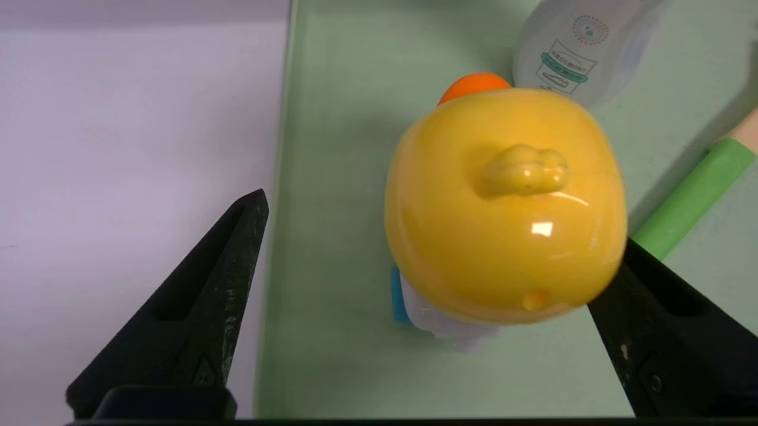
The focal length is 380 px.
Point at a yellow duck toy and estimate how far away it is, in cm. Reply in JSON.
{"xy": [503, 207], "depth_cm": 6.1}
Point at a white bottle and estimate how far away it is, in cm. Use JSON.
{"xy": [583, 47], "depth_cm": 13.1}
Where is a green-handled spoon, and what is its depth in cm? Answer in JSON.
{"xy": [693, 205], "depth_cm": 15.9}
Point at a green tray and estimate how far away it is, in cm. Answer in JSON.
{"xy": [332, 118], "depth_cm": 19.3}
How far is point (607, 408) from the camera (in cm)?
15.8
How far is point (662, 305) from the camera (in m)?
0.079
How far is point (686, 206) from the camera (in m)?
0.159
